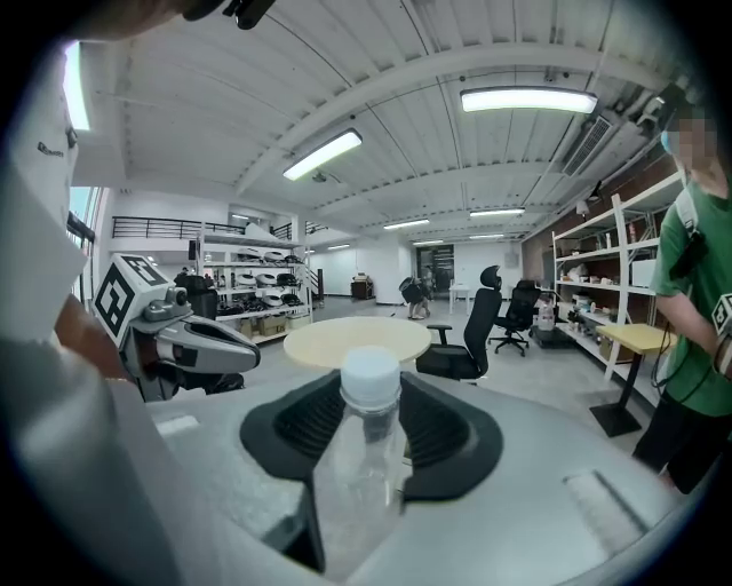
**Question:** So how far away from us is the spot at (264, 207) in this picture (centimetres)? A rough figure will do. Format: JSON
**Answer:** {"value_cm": 279}

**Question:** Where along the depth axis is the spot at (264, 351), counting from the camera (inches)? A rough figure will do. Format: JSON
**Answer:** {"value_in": 91}

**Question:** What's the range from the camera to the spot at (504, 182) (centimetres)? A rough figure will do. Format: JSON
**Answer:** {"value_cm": 236}

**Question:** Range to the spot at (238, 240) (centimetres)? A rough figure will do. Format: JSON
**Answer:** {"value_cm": 227}

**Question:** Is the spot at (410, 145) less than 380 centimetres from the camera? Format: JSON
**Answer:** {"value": true}

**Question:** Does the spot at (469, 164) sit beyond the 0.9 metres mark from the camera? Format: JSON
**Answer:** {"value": true}

